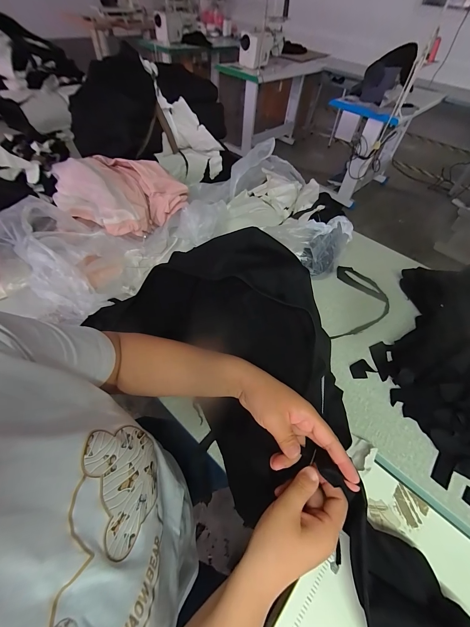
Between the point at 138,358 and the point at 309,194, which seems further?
the point at 309,194

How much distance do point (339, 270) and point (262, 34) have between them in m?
2.33

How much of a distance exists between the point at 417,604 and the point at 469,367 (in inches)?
13.91

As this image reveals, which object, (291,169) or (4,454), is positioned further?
(291,169)

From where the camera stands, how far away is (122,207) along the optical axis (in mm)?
622

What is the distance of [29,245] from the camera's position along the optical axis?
549 millimetres

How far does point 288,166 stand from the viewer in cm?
90.4

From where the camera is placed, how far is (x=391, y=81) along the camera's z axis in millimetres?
1767

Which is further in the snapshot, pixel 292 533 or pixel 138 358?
pixel 138 358

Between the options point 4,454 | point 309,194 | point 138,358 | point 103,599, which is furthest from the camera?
point 309,194

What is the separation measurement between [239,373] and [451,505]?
43.0 cm

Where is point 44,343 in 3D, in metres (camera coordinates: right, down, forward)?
(-0.200, 0.031, 0.273)

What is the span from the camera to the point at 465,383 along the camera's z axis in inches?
18.01

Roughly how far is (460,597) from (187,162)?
1145 millimetres

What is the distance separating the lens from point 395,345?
59.3 cm

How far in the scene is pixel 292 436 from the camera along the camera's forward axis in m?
0.31

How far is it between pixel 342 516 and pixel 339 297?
1.716 ft

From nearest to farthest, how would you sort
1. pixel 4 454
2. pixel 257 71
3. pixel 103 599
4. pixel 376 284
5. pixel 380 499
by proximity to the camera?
1. pixel 4 454
2. pixel 103 599
3. pixel 380 499
4. pixel 376 284
5. pixel 257 71

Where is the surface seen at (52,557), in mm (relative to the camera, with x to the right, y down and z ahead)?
(-136, 182, 194)

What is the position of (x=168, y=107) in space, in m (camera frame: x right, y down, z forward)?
(-0.196, -0.604, 0.764)

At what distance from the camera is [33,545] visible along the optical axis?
187 millimetres

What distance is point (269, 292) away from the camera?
413 mm

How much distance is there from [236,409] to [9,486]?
32.5 centimetres
